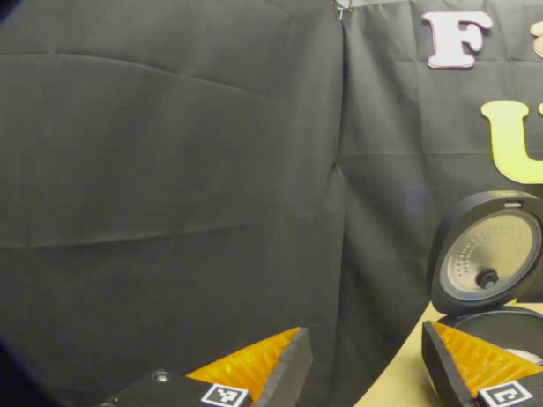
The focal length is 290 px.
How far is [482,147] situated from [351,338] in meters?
1.018

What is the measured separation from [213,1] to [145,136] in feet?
1.662

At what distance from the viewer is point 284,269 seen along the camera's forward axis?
2.688 feet

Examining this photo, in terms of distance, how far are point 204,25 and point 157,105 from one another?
1.000 ft

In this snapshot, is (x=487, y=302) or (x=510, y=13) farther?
(x=510, y=13)

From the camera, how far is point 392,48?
3.098 ft

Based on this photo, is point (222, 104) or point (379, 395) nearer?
point (379, 395)

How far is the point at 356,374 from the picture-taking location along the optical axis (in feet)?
3.323

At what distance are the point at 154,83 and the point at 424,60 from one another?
0.982 m

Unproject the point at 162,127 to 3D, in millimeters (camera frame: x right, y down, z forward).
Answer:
(-257, -181, 585)

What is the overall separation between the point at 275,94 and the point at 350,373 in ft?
4.167

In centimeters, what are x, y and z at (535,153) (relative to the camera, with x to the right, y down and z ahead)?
(85.2, -18.0, 61.0)

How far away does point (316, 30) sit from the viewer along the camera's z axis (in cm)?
95.6

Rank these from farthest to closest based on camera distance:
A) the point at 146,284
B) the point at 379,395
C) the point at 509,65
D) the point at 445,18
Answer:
the point at 445,18 > the point at 509,65 > the point at 146,284 > the point at 379,395

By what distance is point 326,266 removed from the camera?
0.947 m

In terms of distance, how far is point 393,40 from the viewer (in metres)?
0.942

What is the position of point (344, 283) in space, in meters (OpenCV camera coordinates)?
(0.266, 0.357, 1.035)

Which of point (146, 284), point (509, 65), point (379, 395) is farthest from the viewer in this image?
point (509, 65)

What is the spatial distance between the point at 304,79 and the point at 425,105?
1.524 feet

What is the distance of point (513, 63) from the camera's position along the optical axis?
0.632 meters

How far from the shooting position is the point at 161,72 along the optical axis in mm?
565

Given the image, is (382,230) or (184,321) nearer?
(184,321)

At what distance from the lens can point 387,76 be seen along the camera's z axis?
957mm
